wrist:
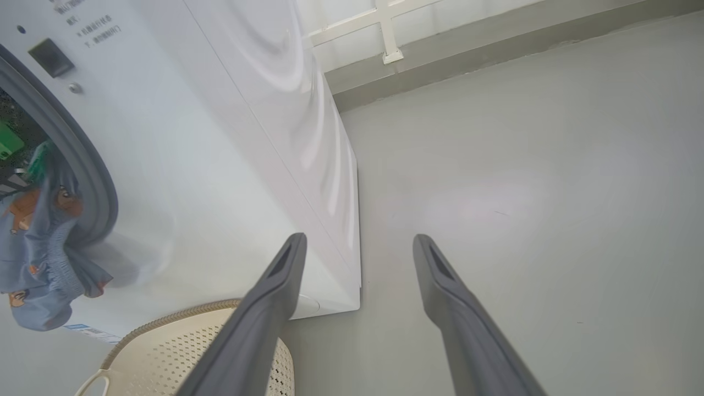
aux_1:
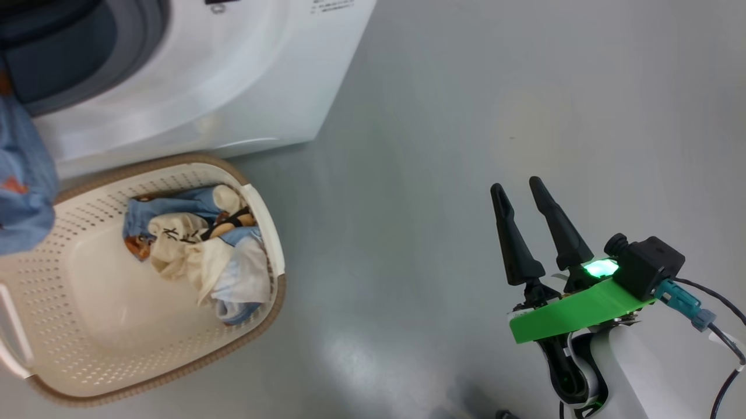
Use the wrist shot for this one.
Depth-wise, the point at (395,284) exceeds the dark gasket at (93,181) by 234 mm.
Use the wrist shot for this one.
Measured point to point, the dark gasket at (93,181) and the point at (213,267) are 155 mm apart.
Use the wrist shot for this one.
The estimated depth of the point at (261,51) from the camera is 299 mm.
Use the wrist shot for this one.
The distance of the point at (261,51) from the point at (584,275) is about 547 mm.
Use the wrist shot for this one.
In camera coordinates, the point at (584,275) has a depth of 404 mm.
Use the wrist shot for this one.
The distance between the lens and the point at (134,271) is 381 mm.
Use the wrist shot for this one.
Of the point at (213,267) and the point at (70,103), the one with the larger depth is the point at (213,267).
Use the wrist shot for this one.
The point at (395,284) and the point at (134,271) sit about 414 mm from each other.
